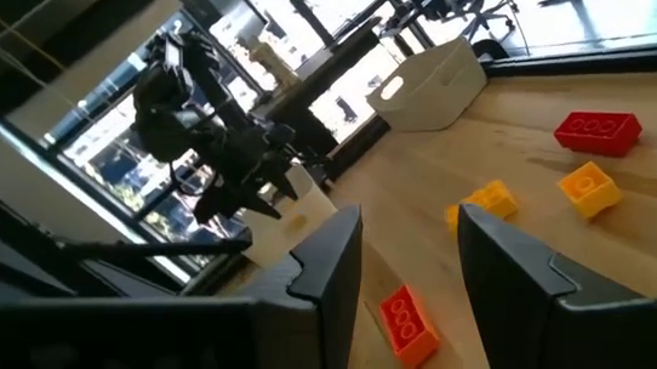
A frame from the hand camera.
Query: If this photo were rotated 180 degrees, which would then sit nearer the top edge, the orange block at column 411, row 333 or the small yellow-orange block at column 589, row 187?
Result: the orange block
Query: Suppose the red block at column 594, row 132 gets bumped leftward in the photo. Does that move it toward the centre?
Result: yes
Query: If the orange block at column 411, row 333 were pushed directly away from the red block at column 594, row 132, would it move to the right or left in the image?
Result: left
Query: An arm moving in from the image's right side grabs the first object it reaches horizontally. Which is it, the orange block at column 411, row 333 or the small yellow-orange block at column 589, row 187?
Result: the small yellow-orange block
